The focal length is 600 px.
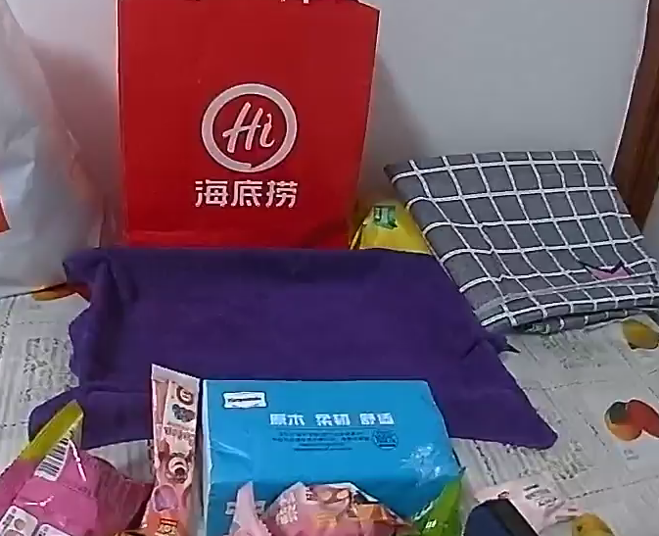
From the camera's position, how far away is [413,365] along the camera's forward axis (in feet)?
1.677

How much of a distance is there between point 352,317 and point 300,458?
0.237 m

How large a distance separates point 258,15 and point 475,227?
12.80 inches

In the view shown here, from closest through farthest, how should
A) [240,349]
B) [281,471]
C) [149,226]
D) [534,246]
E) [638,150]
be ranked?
[281,471]
[240,349]
[149,226]
[534,246]
[638,150]

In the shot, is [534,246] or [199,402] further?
[534,246]

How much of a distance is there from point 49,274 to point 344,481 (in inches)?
13.69

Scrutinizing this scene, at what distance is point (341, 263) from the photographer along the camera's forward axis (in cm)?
59.7

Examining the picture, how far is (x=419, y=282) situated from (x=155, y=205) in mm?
265

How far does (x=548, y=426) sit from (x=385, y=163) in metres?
0.370

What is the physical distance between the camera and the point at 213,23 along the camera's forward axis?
0.466 m

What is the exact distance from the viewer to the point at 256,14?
0.472m

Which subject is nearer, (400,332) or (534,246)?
(400,332)

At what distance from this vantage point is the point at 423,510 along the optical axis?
351 millimetres

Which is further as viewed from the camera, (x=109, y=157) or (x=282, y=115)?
(x=109, y=157)

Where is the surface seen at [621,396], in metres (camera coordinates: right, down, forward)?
(0.287, 0.113, 0.526)

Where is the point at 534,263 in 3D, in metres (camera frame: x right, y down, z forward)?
(0.229, -0.009, 0.645)

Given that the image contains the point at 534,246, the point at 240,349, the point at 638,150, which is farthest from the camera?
the point at 638,150

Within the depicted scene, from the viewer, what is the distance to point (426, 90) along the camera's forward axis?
2.246 ft

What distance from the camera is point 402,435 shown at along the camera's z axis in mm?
358

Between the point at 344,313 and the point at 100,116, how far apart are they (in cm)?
32.0

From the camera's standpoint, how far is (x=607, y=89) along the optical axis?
0.756 m

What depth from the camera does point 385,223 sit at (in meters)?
0.637

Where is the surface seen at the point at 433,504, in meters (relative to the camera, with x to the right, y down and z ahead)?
(0.063, 0.131, 0.321)
